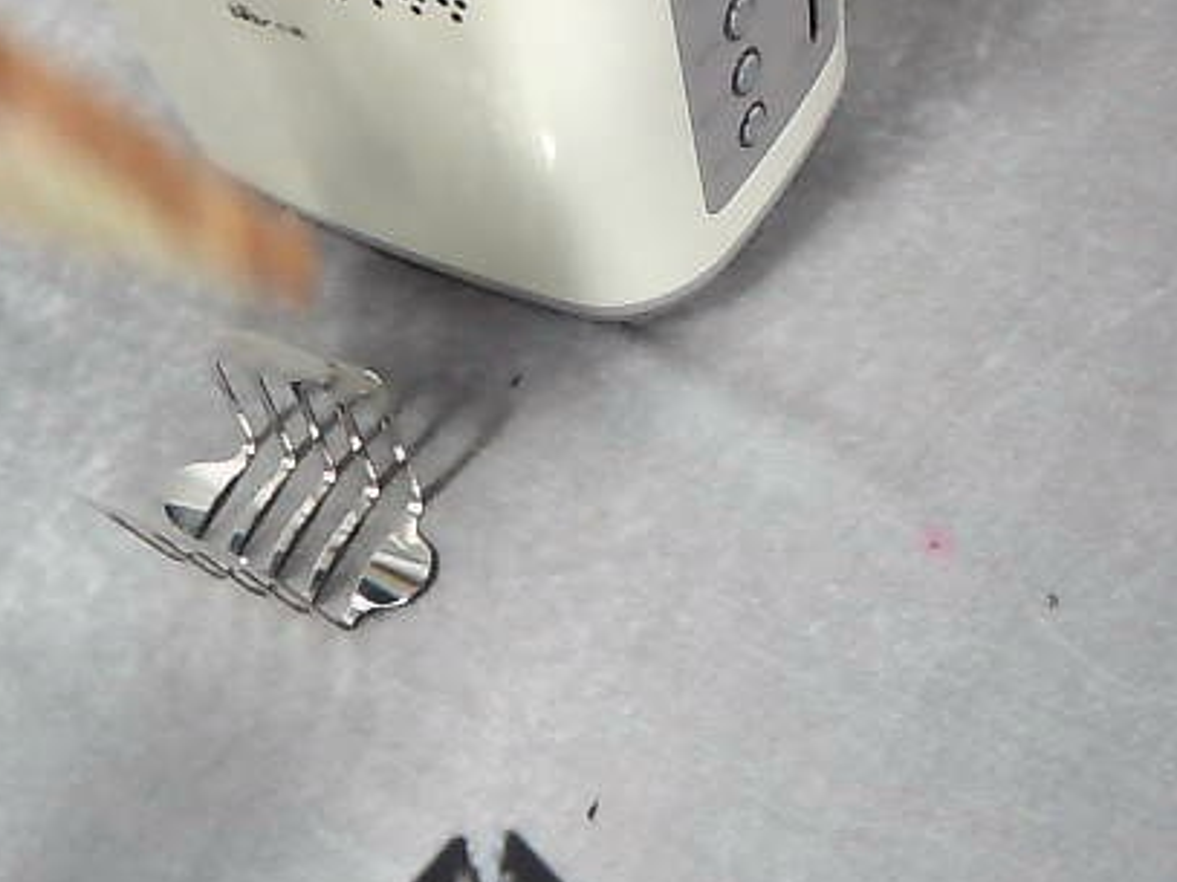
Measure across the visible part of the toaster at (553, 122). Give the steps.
Physical span: about 23.3 cm
Edge pixels: (183, 122), (822, 122)
Span in the image = 822 - 183 = 639 px
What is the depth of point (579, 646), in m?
0.412
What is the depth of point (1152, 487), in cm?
38.5
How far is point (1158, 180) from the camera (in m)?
0.429
